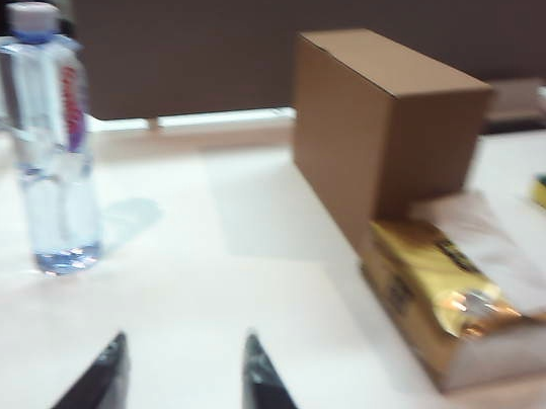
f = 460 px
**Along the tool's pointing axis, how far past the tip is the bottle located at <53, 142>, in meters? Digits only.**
0.265

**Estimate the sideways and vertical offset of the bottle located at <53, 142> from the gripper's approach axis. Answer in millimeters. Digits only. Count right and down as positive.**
[-136, 81]

